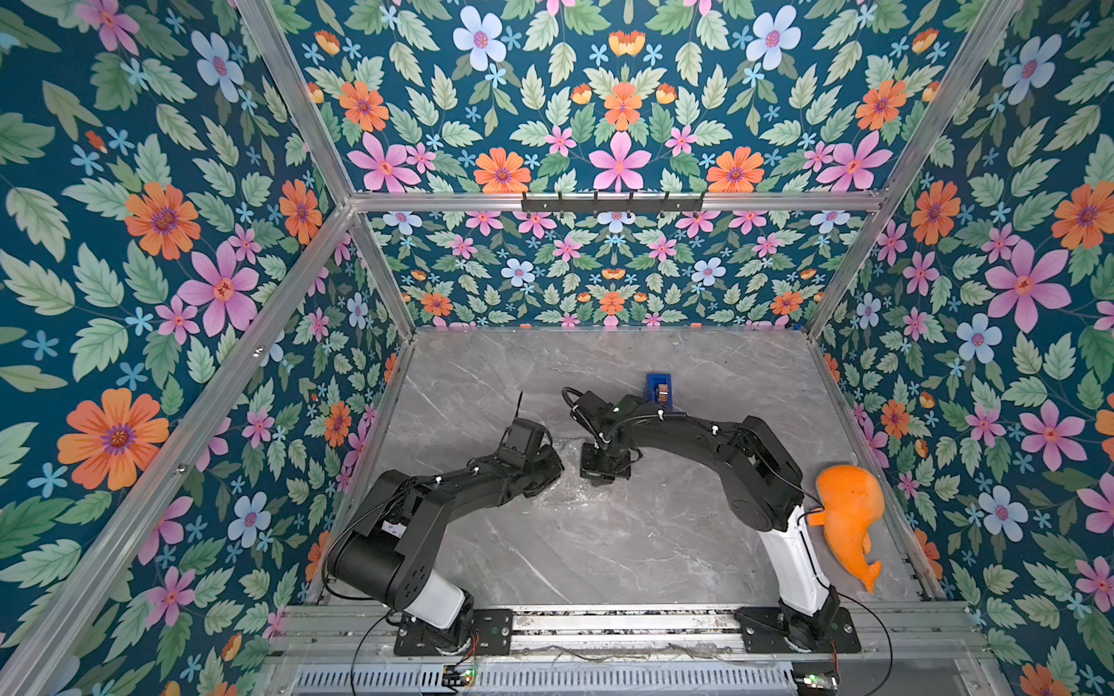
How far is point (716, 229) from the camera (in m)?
1.027
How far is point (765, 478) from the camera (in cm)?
56.4
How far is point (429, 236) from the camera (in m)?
1.035
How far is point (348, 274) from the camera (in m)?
0.994
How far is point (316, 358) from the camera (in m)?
0.880
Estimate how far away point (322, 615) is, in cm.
78.1
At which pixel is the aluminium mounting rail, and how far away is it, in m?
(300, 633), 0.767 m
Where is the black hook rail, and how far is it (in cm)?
(596, 205), 93.6 cm
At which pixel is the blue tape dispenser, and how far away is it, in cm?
(662, 386), 100.8 cm
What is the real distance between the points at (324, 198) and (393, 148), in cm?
18.4
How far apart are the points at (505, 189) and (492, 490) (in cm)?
65.7
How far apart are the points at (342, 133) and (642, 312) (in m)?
0.808
